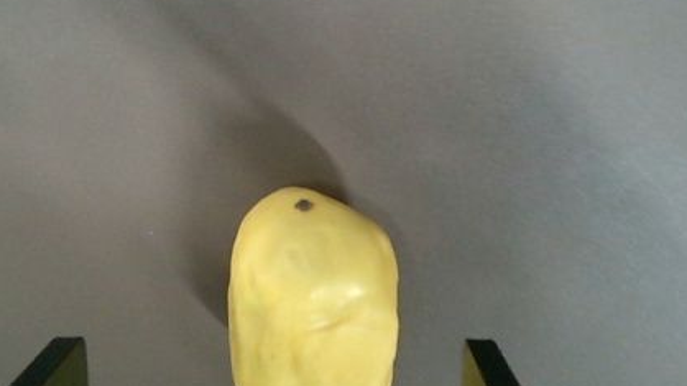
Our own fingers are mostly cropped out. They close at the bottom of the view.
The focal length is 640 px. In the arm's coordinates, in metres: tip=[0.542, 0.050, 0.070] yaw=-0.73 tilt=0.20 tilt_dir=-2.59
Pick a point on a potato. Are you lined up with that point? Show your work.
Potato: at (314, 316)
Going straight down, the gripper lands at: (277, 368)
Error right in the image ≈ 0.011 m
Error up in the image ≈ 0.018 m
Image right, in the arm's axes = (cos(yaw), sin(yaw)) = (cos(-0.73), sin(-0.73)) = (0.745, -0.667)
Image up, in the arm's axes = (-sin(yaw), cos(yaw)) = (0.667, 0.745)
Move = error right × image right + error up × image up = 0.011 × (0.745, -0.667) + 0.018 × (0.667, 0.745) = (0.020, 0.006) m
Goal = tip + move = (0.542, 0.050) + (0.020, 0.006) = (0.562, 0.056) m
Distance to move = √(0.020² + 0.006²) = 0.021 m
Lined up (within 0.02 m)? 0.021 ≥ 0.02, so no
